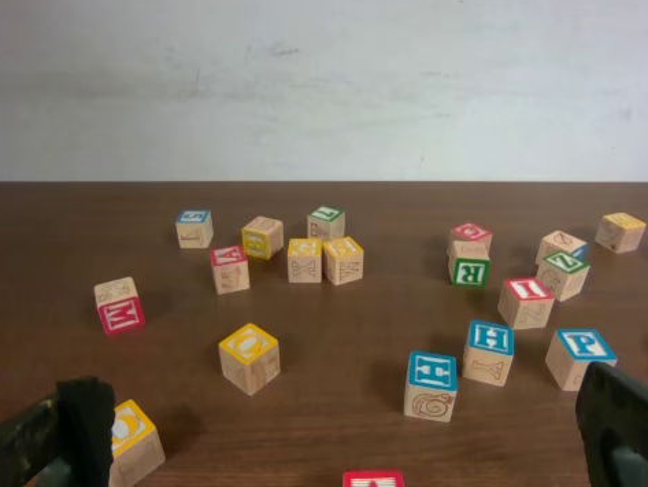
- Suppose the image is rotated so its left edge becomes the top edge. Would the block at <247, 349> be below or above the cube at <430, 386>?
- above
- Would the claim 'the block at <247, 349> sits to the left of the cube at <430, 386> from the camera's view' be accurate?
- yes
